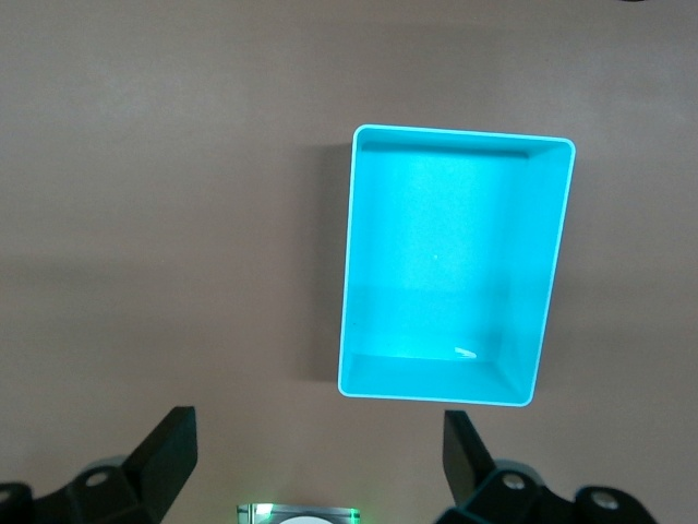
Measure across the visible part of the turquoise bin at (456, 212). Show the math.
Physical size: about 25.9 cm
Opposite edges: (346, 259), (553, 273)
Apparent size = sqrt((553 - 346)^2 + (273 - 259)^2) = 207 px
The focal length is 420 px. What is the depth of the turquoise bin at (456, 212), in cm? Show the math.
Distance = focal length * physical size / apparent size = 420 * 25.9 / 207 = 52.6 cm
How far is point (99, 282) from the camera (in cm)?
58.7
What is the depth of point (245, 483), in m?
0.657
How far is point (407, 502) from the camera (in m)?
0.661
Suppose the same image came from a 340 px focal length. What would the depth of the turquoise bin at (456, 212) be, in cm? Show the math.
Distance = focal length * physical size / apparent size = 340 * 25.9 / 207 = 42.5 cm
